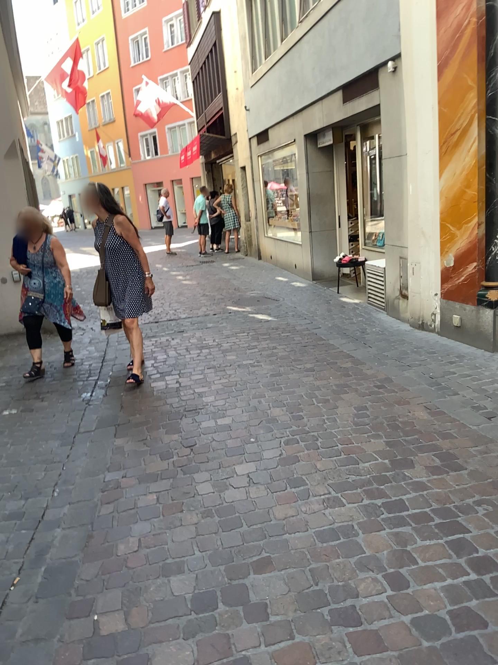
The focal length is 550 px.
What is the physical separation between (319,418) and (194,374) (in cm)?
144

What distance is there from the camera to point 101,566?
225cm

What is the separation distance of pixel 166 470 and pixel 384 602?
1453mm

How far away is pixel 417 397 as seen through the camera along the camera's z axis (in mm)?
3727

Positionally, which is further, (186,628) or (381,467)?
(381,467)

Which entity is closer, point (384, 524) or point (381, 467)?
point (384, 524)

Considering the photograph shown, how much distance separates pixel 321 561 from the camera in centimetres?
214

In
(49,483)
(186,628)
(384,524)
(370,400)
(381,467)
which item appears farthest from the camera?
(370,400)

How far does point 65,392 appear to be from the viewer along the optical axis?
449 cm

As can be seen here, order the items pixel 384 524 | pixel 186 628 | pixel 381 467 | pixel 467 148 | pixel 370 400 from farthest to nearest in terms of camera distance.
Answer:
pixel 467 148 → pixel 370 400 → pixel 381 467 → pixel 384 524 → pixel 186 628

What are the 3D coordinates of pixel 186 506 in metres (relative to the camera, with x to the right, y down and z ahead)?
(-0.30, 0.83, 2.62)

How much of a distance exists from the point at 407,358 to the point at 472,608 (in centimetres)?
289

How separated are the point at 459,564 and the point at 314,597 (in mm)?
568

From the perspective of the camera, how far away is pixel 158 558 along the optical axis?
7.39 ft

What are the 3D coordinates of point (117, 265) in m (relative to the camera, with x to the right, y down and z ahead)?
(-1.09, -0.54, 4.53)

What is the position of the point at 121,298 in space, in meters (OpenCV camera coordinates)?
(-1.07, -0.26, 4.61)

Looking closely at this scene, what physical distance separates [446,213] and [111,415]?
3.14 metres

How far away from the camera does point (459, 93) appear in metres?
4.38

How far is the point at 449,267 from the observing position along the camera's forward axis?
15.6ft

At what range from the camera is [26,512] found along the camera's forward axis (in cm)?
273

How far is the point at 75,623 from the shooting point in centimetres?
196

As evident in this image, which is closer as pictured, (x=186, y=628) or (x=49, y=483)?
(x=186, y=628)

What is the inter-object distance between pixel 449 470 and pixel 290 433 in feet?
3.10
